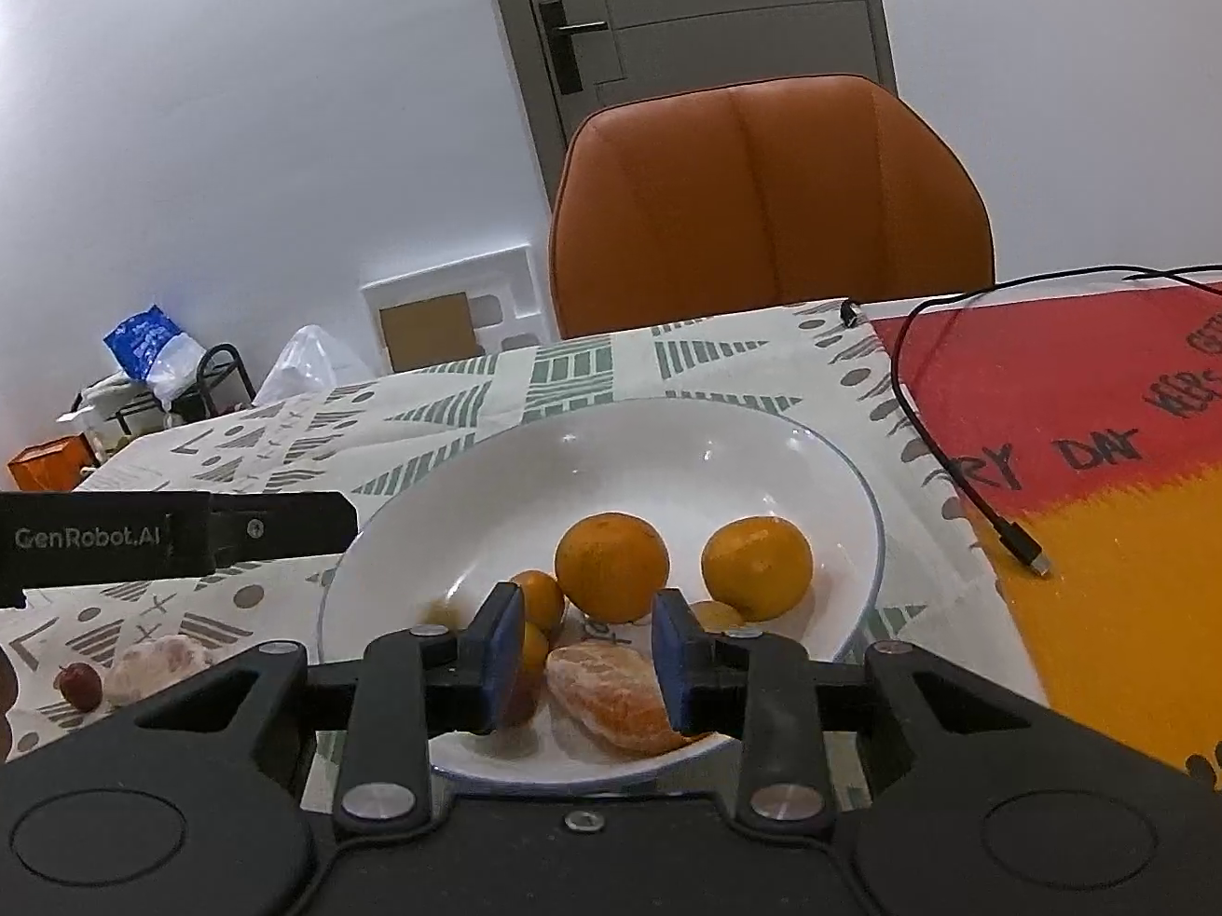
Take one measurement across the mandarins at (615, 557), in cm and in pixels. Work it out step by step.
Real span ≈ 4.0 cm
Opposite edges: (584, 613), (638, 517)
Apparent span = √((638 − 584)² + (613 − 517)²) = 110 px
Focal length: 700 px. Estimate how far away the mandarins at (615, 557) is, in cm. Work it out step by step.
Distance from the camera = focal length × real span ÷ apparent span = 700 × 4.0 ÷ 110 = 25.5 cm
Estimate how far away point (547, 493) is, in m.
0.32
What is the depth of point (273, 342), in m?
1.86
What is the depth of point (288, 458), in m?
0.46
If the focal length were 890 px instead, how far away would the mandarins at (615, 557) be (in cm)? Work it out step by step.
Distance from the camera = focal length × real span ÷ apparent span = 890 × 4.0 ÷ 110 = 32.4 cm
